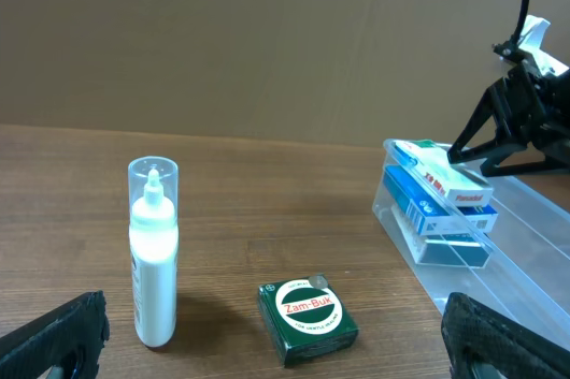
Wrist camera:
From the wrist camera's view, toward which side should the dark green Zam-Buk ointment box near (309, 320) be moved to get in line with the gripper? Left.
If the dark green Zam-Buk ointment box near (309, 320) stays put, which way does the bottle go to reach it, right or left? Right.
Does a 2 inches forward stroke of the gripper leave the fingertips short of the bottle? Yes.
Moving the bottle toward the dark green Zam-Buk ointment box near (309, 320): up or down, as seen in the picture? Down.
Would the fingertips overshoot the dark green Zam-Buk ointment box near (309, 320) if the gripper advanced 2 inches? No.
